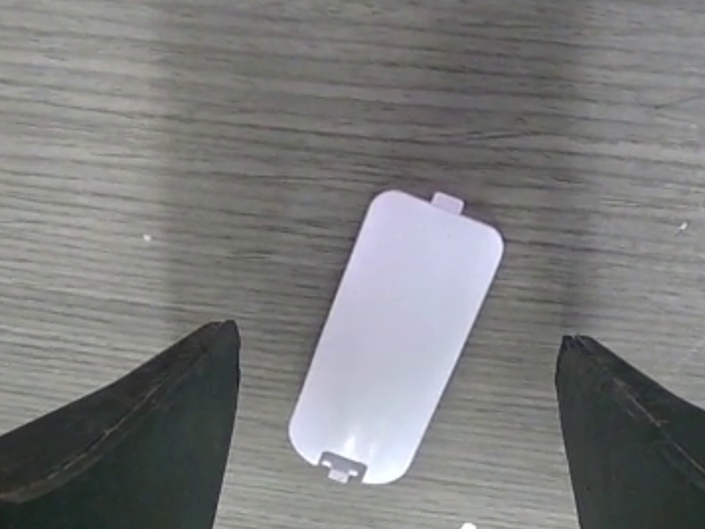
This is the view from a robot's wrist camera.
(1) between the surface at (54, 109) and the surface at (64, 526) which is further from camera
Solution: surface at (54, 109)
(2) between the surface at (0, 488) and the surface at (230, 190) which is further from camera
Solution: surface at (230, 190)
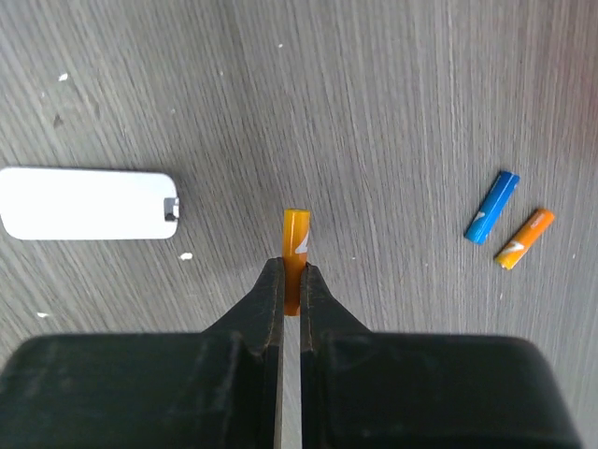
(3) between the surface at (7, 111) and the surface at (447, 166) which is further from camera
Solution: surface at (447, 166)
(4) between the surface at (575, 386) and the surface at (514, 158) which is further from camera
Solution: surface at (575, 386)
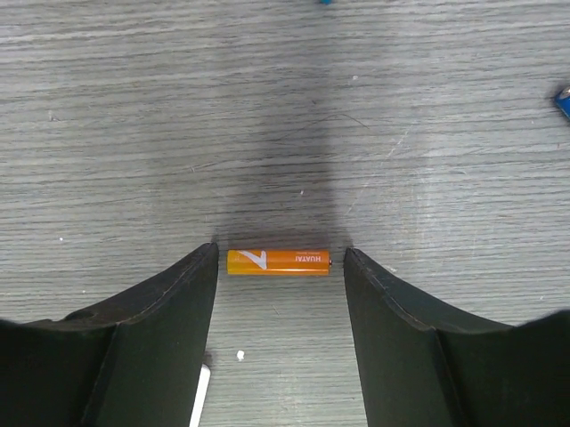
(5) between the surface at (99, 290) and the surface at (158, 91) which is further from camera
Solution: surface at (99, 290)
